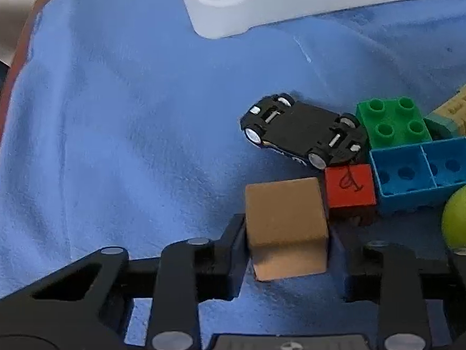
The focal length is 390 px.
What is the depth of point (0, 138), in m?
0.223
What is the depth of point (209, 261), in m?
0.104
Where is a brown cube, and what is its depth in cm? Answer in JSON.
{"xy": [286, 226], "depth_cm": 13.6}
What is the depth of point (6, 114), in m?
0.239
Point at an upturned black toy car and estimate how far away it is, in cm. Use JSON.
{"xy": [303, 130], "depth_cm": 18.2}
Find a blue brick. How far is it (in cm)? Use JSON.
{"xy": [425, 173], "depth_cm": 15.9}
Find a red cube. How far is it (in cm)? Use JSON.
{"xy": [350, 185], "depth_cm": 15.7}
